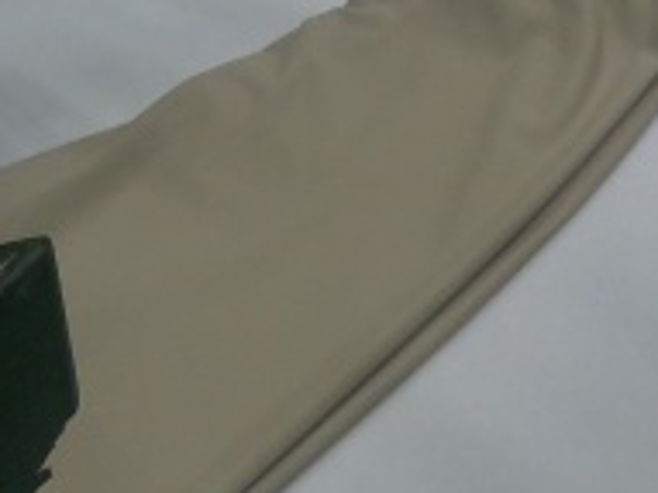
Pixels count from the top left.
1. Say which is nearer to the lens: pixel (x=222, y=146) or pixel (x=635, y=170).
pixel (x=635, y=170)
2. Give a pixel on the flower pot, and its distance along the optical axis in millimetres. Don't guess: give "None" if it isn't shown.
None
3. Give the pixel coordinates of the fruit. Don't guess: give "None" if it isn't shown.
None
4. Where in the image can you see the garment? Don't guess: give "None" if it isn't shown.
(x=349, y=208)
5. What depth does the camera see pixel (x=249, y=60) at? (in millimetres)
342 millimetres
